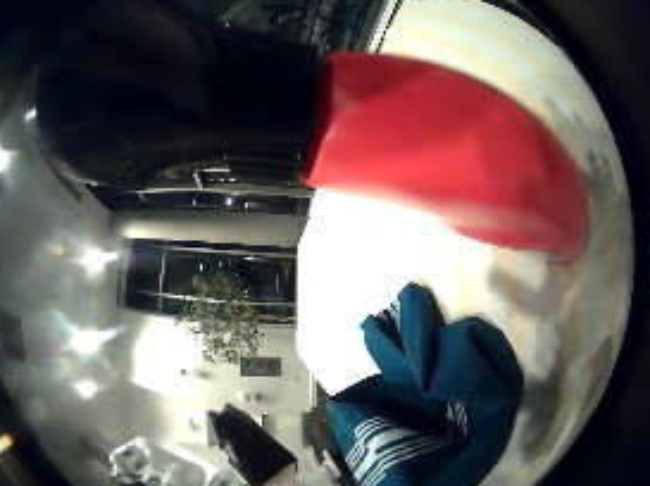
The image puts point x=260, y=384 at a depth of 2.52 m.
The distance from the camera to point x=227, y=349 is 1.89 m.
Seen from the camera, of point x=182, y=263 and point x=203, y=322 the further one is point x=182, y=263.
